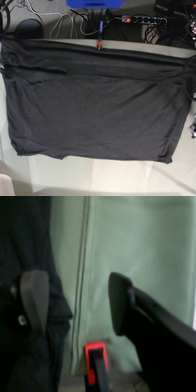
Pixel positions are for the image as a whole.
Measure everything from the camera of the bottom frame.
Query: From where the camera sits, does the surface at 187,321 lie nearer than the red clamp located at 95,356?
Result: no
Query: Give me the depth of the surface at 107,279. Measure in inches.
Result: about 8.4in
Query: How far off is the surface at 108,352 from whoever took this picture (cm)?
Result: about 21.6cm
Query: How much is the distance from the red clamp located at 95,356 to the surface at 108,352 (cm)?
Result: about 2.7cm
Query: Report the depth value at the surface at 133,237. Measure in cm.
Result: about 22.3cm
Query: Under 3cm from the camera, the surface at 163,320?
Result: no
